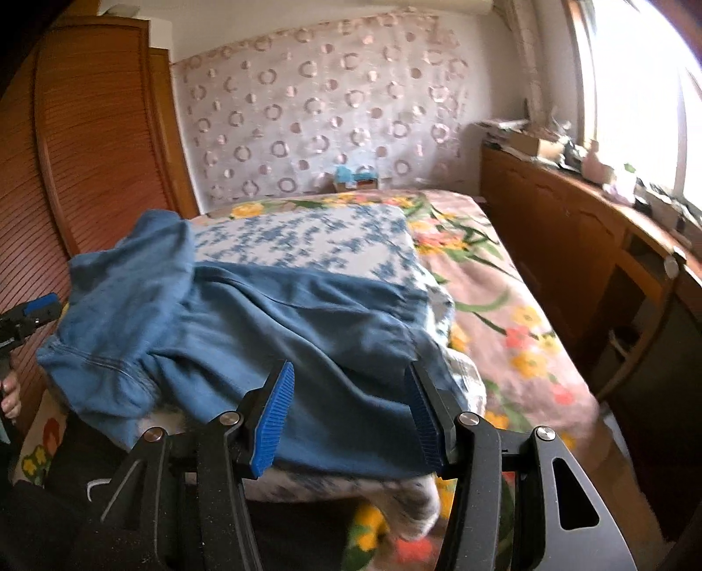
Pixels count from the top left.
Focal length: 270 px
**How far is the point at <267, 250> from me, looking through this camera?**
about 15.8 inches

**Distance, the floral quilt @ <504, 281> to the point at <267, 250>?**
about 26.6 inches

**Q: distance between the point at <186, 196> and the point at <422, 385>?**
about 104.8 inches

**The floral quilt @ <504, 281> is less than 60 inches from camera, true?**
yes

